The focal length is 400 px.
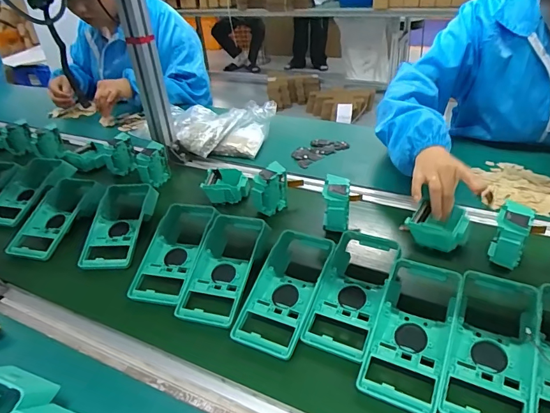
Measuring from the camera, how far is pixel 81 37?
1.36 metres

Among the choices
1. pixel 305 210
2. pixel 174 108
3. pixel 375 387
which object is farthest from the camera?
pixel 174 108

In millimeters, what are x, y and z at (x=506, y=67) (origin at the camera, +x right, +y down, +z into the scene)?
(463, -278, 798)

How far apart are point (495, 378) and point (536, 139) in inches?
23.58

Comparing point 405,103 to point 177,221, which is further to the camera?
point 405,103

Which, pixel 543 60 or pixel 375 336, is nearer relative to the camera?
pixel 375 336

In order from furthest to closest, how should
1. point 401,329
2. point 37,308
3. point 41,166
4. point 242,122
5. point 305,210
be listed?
point 242,122 > point 41,166 > point 305,210 > point 37,308 > point 401,329

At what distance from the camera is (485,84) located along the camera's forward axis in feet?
2.71

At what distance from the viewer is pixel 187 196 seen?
3.087ft

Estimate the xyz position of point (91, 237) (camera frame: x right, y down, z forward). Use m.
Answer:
(-0.297, 0.049, 0.653)

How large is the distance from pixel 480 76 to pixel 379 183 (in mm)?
311

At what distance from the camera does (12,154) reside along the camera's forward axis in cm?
102.5

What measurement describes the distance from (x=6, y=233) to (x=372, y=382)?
2.311 ft

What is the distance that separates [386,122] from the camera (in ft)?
2.47

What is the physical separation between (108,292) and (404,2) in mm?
2676

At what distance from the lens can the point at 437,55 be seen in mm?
824

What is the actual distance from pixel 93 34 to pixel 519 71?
1240 millimetres

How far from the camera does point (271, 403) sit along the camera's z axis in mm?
429

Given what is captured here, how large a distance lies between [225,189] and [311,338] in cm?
34.5

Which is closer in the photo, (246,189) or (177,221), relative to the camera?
(177,221)

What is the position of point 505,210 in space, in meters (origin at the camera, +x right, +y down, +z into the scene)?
(0.320, 0.005, 0.557)

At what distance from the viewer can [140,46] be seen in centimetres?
77.9

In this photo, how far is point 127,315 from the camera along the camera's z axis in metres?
0.59
